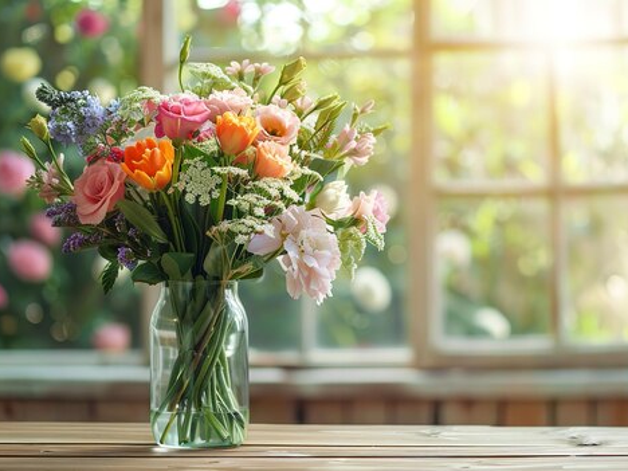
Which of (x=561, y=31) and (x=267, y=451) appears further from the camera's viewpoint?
(x=561, y=31)

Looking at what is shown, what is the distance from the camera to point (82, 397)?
3025 millimetres

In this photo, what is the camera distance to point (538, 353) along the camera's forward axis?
3.00m

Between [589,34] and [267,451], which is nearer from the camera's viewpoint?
[267,451]

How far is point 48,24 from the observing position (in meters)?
3.53

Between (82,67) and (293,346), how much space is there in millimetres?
998

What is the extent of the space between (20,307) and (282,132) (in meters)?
2.19

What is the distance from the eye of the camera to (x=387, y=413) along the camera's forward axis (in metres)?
2.96

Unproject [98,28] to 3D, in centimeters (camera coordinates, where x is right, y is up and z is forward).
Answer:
(-60, 58, 357)

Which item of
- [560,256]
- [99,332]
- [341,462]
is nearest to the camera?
[341,462]

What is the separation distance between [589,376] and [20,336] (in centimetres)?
167

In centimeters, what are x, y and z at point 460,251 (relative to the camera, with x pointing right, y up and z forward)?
(37, -4, 316)

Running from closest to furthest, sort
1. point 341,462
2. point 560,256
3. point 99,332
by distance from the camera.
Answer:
1. point 341,462
2. point 560,256
3. point 99,332

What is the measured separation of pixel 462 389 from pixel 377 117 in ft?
3.67

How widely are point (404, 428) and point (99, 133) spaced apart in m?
0.68

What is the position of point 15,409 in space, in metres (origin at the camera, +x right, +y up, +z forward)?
(-0.71, -0.41, 3.05)

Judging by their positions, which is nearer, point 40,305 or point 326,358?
point 326,358

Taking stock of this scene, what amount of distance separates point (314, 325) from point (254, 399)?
261 mm

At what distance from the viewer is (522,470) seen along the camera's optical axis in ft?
5.41

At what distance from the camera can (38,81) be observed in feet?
11.7

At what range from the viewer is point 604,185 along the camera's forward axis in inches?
118

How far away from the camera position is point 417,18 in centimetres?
303

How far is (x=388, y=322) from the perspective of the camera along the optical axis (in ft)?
12.9
